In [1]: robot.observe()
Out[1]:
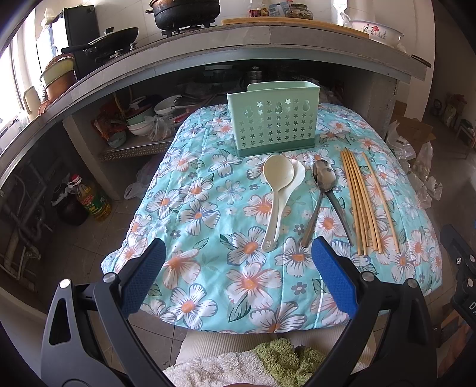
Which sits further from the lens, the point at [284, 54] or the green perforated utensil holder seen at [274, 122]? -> the point at [284, 54]
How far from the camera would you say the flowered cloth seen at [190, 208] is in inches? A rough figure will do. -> about 12 in
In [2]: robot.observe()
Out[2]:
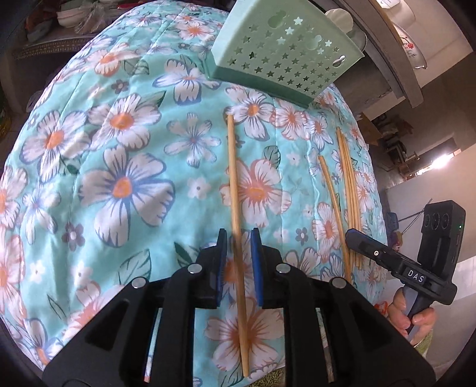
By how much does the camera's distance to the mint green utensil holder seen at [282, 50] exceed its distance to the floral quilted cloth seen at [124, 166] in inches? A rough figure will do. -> about 2 in
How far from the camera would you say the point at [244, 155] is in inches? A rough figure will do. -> about 7 in
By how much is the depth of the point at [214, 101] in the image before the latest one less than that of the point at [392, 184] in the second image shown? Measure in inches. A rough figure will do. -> 63 in
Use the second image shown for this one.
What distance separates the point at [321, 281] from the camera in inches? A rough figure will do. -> about 3 in
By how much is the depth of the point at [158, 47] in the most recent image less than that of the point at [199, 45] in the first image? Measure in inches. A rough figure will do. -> 9 in
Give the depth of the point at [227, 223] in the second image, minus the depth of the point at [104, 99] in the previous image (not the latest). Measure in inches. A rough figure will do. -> -25 in
